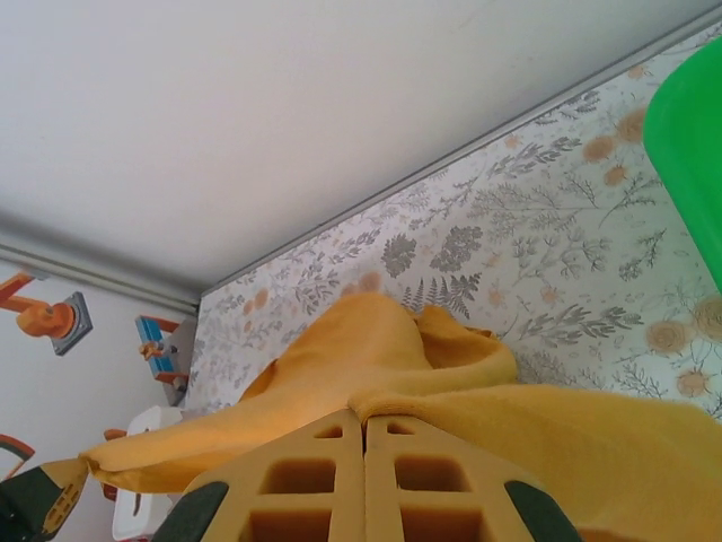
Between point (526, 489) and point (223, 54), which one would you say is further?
point (223, 54)

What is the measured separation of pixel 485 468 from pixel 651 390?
36.3 centimetres

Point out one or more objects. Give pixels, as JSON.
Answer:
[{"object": "fabric", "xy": [372, 361]}]

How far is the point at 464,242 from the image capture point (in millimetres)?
531

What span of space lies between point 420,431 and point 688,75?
1.225ft

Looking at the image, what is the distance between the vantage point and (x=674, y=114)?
325 mm

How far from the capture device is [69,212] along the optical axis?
2.553ft

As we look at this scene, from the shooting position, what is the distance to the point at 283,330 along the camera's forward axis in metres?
0.720

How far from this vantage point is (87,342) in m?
0.837

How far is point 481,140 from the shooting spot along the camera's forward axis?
0.583 meters

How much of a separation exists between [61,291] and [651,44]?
98.7cm

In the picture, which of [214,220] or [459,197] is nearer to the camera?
[459,197]

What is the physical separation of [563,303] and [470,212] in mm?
163

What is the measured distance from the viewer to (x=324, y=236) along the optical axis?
2.387 feet

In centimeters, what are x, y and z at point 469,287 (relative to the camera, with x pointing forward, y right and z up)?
(50.4, 12.2, -2.0)

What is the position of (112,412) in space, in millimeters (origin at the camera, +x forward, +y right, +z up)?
(830, -471, -269)

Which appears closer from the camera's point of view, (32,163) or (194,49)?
(194,49)

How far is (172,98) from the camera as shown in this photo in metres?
0.547
